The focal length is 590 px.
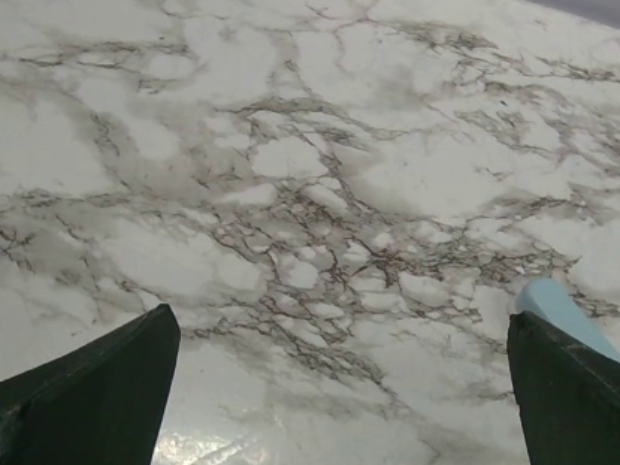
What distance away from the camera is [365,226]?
447 mm

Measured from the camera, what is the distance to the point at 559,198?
1.584 ft

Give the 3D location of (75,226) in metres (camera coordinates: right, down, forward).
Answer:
(-0.161, -0.004, 0.420)

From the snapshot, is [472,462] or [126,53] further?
[126,53]

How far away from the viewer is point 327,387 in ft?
1.28

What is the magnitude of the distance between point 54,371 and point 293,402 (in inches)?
11.49

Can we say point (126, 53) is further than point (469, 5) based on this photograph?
No

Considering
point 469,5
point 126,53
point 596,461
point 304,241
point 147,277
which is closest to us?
point 596,461

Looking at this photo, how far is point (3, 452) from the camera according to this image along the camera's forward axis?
0.08 m

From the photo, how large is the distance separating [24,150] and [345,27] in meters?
0.29

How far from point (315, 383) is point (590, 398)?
31.0cm

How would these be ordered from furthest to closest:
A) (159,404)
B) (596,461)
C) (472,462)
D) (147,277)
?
(147,277)
(472,462)
(159,404)
(596,461)

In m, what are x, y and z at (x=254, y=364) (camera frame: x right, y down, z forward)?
(-0.036, 0.087, 0.391)

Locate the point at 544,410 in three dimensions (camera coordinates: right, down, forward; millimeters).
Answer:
(48, 37, 115)

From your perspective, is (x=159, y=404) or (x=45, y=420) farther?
(x=159, y=404)

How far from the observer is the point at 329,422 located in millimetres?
379

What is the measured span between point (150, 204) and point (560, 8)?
46.0cm

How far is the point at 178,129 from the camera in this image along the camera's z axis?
18.34 inches

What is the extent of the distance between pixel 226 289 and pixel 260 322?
33mm

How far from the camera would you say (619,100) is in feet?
1.78

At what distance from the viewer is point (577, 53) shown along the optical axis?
1.857 ft

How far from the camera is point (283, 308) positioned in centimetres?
41.0

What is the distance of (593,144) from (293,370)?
1.127 feet
